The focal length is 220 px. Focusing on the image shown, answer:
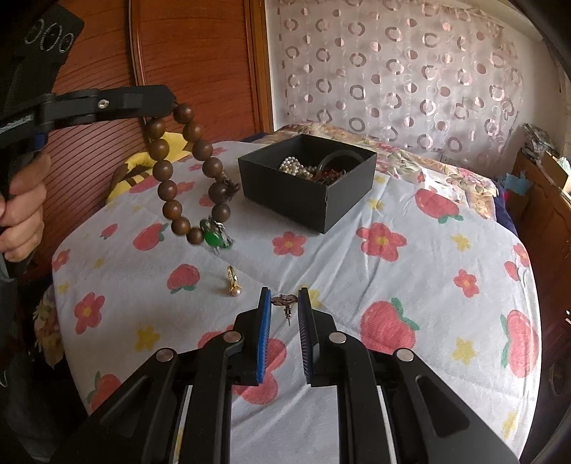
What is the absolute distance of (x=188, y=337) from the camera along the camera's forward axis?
0.153 m

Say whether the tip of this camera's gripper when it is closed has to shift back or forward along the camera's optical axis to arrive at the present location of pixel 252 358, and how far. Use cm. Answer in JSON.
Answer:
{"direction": "back", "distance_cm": 5.7}

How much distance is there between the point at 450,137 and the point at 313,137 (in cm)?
190.2

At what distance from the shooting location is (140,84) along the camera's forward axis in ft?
1.803

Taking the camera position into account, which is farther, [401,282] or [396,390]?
[401,282]

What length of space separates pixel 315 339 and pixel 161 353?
5.9 cm

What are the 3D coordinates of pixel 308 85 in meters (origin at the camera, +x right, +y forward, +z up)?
(0.236, 1.749, 1.522)

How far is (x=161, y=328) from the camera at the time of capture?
0.514 feet

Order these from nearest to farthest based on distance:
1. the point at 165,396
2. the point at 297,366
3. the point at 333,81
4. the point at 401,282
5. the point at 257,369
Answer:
the point at 165,396, the point at 257,369, the point at 297,366, the point at 401,282, the point at 333,81

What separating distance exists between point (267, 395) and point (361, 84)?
2.151 meters

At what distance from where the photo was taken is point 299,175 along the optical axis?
0.977ft

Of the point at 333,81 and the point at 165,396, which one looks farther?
the point at 333,81

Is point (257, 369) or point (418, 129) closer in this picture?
point (257, 369)

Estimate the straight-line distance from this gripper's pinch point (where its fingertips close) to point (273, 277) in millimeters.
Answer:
66

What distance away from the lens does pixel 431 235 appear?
0.220 metres

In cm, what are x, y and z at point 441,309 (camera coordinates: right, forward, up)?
(14.1, 15.3, -6.2)

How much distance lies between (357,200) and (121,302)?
0.296 meters

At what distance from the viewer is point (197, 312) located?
170 mm

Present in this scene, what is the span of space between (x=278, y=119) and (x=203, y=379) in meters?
2.530

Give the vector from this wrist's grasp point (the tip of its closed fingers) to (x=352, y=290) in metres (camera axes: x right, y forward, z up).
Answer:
(0.057, 0.049, -0.006)

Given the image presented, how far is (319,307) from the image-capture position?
0.557ft

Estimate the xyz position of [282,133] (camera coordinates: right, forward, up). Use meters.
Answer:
(-0.012, 1.230, 0.658)

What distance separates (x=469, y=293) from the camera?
158mm

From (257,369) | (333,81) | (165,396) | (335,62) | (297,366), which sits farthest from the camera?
(333,81)

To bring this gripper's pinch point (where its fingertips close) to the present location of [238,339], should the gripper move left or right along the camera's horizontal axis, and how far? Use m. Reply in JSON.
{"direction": "left", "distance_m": 0.018}

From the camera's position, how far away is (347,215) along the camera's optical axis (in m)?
0.253

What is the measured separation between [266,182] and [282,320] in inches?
5.88
